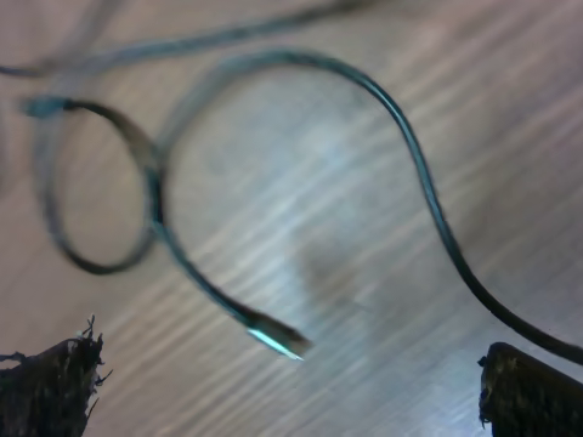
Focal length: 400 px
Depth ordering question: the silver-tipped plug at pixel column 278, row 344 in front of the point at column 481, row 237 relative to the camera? no
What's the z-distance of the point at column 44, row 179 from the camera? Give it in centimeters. 24.3 cm
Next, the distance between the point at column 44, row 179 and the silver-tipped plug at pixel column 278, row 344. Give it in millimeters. 176 mm
